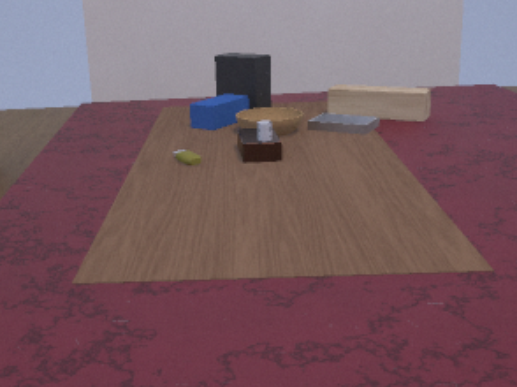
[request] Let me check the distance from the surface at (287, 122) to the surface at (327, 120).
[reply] 89 mm.
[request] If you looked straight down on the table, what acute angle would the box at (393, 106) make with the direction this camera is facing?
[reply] 64 degrees.
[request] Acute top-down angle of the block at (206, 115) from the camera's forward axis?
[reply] 34 degrees.
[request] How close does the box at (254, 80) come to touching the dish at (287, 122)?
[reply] 50 mm.
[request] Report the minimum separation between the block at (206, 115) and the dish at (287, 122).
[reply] 23 mm.
